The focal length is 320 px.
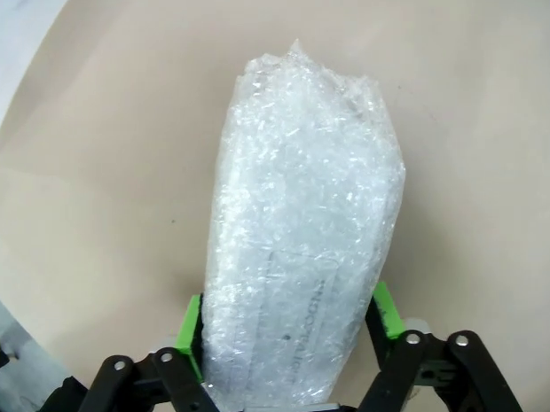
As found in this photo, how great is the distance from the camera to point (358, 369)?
0.199 m

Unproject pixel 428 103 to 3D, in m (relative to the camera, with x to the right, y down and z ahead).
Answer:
(0.079, -0.053, 0.147)

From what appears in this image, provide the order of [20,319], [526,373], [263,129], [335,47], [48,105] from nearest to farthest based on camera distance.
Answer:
[263,129] → [335,47] → [48,105] → [526,373] → [20,319]

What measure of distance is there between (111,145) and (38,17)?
11.1 cm

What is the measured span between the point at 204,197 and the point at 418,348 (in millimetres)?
129

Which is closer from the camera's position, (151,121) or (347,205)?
(347,205)

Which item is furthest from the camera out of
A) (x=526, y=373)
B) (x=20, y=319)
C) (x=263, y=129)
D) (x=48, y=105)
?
(x=20, y=319)

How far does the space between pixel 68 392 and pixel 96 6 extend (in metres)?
0.450

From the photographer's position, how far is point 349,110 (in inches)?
3.41

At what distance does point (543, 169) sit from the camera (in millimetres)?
148

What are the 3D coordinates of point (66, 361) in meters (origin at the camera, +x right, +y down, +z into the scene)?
(-0.197, 0.148, 0.233)

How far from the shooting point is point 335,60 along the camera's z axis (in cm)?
14.5

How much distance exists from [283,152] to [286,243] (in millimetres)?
25

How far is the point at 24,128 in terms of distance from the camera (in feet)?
0.556

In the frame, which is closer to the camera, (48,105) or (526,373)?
(48,105)

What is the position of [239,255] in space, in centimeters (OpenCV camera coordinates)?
(-1.0, 1.4, 9.2)

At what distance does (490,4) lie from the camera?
0.408 feet

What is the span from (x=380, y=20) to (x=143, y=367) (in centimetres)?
18.3

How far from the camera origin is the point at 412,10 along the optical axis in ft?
0.436

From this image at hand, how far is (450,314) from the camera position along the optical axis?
0.181m

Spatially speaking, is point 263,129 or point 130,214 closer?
point 263,129

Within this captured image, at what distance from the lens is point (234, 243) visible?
0.091 m
